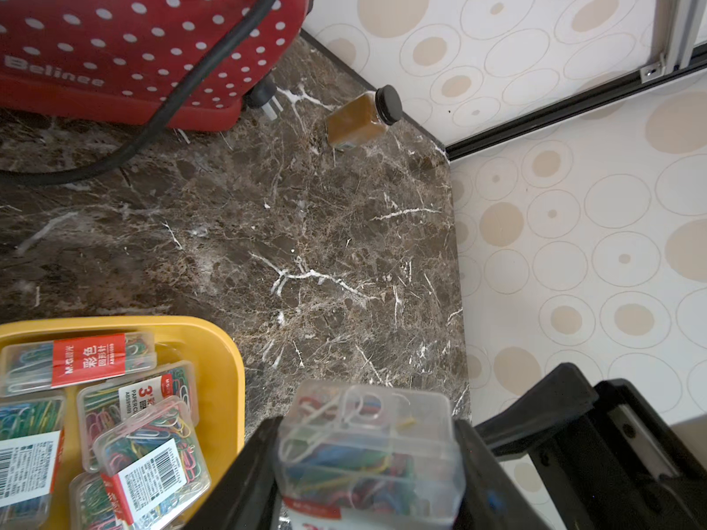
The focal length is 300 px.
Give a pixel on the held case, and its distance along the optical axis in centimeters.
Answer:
(368, 449), 7.3 centimeters

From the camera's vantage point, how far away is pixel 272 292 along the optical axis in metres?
0.338

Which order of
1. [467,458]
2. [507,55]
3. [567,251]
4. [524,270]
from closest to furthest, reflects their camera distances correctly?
[467,458] < [507,55] < [567,251] < [524,270]

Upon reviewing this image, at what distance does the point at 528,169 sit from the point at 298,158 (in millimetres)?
592

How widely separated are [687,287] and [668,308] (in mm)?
46

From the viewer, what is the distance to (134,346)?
19.6cm

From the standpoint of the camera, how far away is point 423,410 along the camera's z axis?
0.083m

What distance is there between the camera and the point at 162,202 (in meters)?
0.267

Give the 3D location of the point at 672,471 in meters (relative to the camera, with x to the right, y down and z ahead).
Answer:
(0.136, 0.083, 0.122)

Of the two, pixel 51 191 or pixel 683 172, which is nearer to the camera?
pixel 51 191

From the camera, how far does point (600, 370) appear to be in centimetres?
59.4

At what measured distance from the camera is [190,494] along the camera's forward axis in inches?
8.48

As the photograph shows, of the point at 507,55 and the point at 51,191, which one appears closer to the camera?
the point at 51,191

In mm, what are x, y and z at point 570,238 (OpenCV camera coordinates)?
(480, -55, 640)

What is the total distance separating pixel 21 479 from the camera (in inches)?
6.76

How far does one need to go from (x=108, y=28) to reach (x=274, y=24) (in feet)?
0.287

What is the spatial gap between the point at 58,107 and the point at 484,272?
77.9 centimetres

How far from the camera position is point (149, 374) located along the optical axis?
22.4 cm
